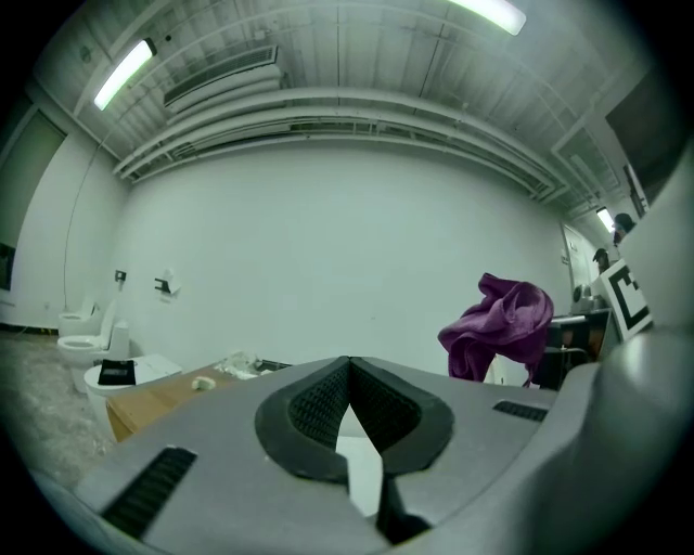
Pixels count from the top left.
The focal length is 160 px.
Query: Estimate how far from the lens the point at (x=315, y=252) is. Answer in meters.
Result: I'd say 1.026 m.
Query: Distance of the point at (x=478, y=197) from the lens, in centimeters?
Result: Around 113.2 cm.
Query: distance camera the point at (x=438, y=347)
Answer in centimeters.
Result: The camera is 94.2 cm from the point at (x=438, y=347).
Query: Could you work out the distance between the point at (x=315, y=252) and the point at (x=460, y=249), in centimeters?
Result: Roughly 103.5 cm in a straight line.
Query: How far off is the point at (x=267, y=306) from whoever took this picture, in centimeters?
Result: The camera is 96.1 cm from the point at (x=267, y=306).
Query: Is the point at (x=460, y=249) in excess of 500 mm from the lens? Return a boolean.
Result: true
